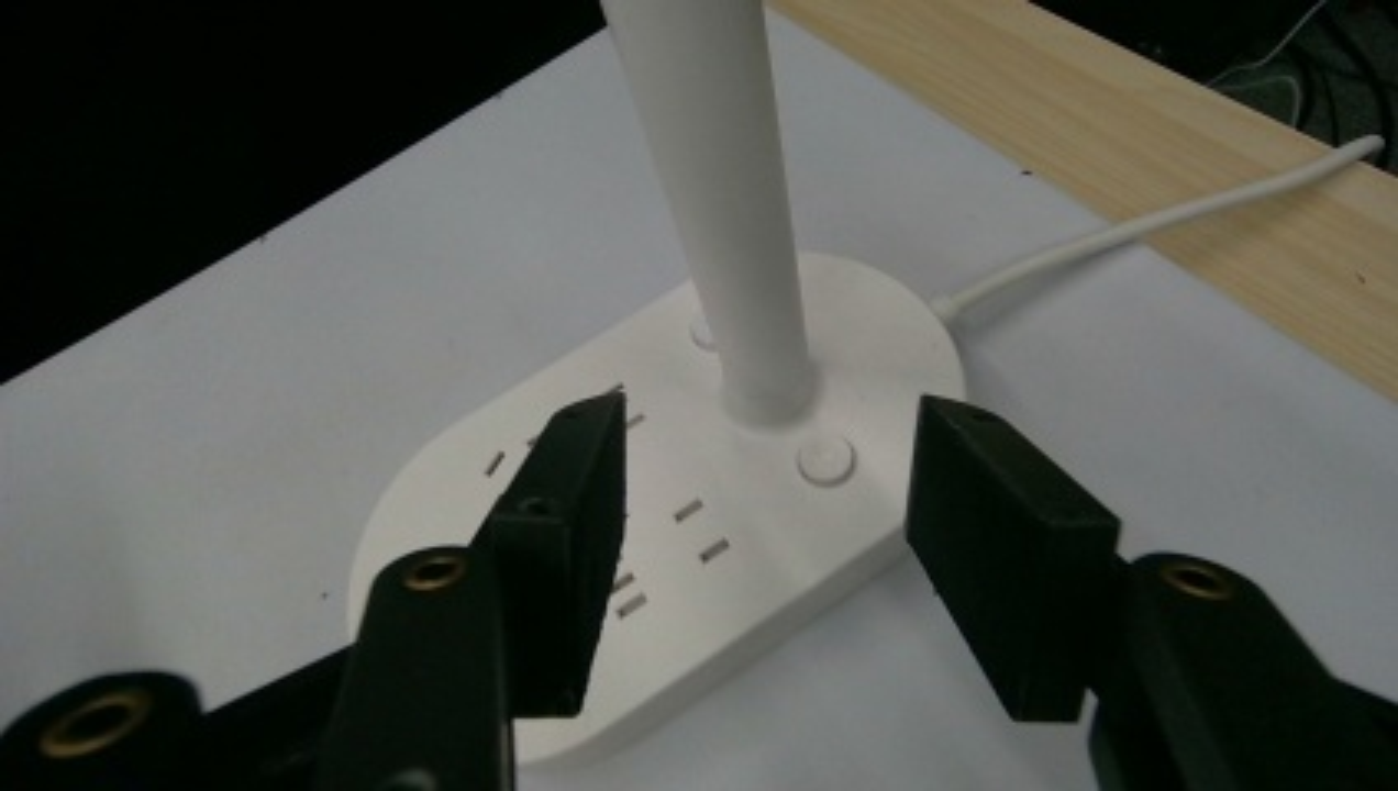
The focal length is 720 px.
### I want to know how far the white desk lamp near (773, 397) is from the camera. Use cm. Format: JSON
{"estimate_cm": 18}

